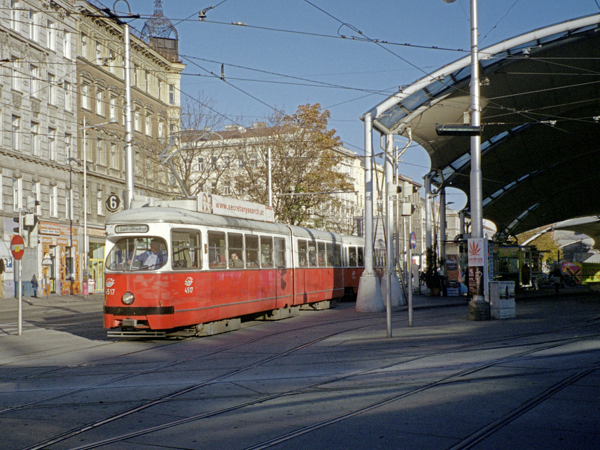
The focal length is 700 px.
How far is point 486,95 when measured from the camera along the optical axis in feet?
89.9

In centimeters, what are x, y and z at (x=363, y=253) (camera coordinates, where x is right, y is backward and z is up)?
(281, -3096, -126)

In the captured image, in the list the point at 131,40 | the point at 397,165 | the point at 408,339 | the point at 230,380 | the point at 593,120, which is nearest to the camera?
the point at 230,380

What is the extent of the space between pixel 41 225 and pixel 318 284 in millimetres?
22599

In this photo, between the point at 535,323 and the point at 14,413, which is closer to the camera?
the point at 14,413

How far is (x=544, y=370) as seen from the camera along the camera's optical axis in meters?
10.1

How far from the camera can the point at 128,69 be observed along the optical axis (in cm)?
2268

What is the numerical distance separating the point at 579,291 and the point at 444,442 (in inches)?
1423

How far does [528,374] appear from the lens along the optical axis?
979cm

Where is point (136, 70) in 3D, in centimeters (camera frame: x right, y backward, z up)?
(-1180, -5052, 1115)

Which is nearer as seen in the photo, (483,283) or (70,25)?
(483,283)

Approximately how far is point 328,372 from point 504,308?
1050 centimetres

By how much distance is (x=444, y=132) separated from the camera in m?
17.3

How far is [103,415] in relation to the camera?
24.7ft

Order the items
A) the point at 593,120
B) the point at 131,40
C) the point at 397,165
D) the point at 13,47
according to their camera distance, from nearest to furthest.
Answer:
the point at 397,165, the point at 593,120, the point at 13,47, the point at 131,40

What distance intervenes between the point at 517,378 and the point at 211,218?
8590 mm

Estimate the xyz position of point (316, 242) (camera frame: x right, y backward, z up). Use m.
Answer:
(0.56, -24.27, -0.59)

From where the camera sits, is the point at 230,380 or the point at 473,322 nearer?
the point at 230,380

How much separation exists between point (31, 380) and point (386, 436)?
19.3ft

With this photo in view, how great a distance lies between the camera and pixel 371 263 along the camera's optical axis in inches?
920

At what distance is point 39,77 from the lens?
132 ft

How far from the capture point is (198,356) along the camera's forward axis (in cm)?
1242

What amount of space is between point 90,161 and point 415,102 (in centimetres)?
2726
